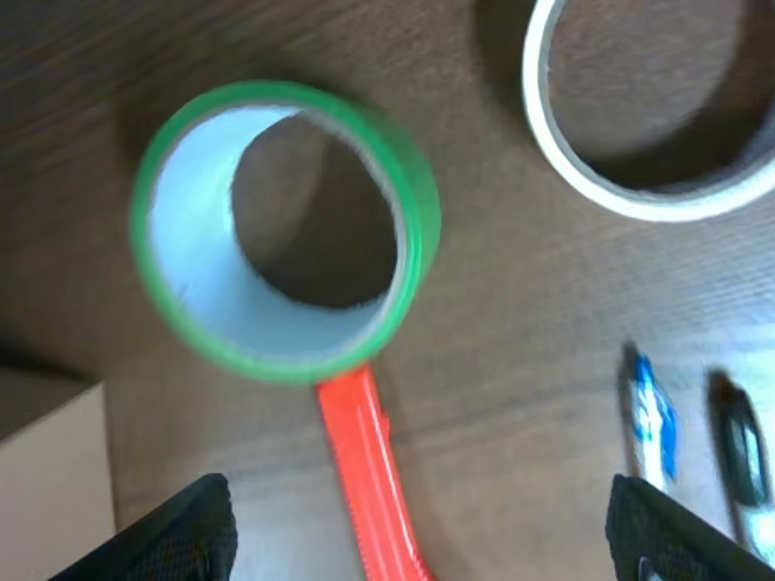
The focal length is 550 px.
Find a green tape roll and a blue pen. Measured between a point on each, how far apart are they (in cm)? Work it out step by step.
Green tape roll: pixel (282, 339), depth ≈ 18.9 cm
Blue pen: pixel (652, 410), depth ≈ 20.8 cm
Difference in the image plane ≈ 13.9 cm
Depth difference = 20.8 - 18.9 = 1.9 cm
Total distance = √(difference in the image plane² + depth difference²) = √(13.9² + 1.9²) = 14.0 cm
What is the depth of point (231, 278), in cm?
20.3
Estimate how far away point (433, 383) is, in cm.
22.4
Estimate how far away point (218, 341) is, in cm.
17.5
